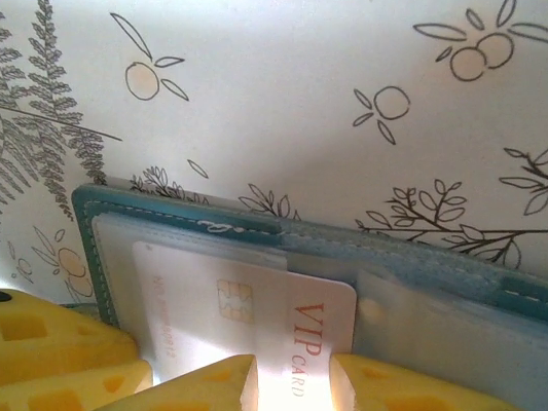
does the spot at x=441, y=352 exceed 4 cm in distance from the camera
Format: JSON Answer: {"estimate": true}
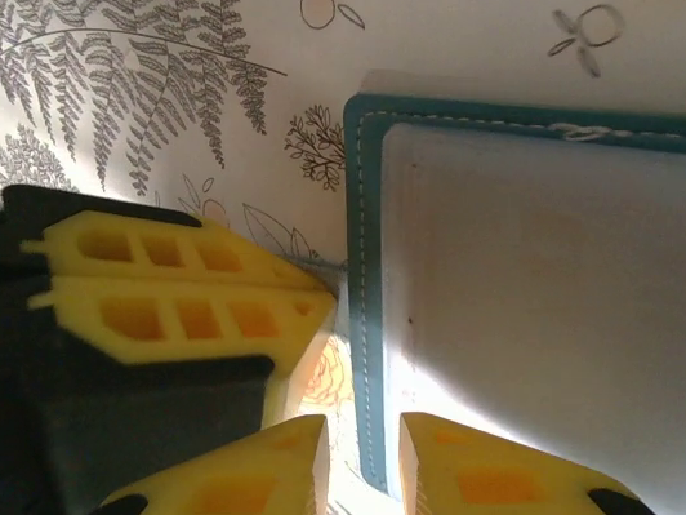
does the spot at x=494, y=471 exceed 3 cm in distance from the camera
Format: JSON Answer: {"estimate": true}
